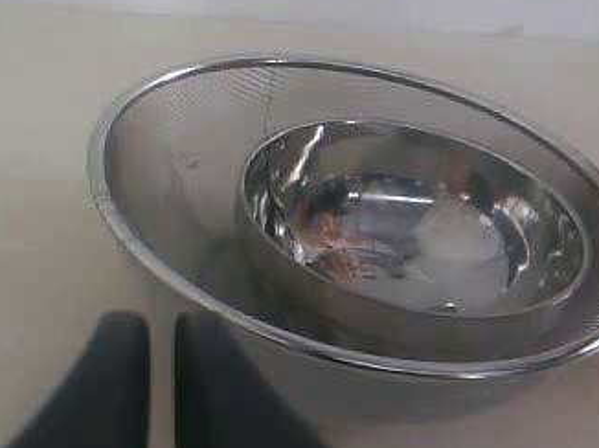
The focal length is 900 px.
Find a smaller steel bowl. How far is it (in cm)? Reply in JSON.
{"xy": [401, 241], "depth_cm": 31.7}
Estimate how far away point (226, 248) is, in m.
0.332
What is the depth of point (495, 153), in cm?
32.5
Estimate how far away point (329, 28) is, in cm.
70.3
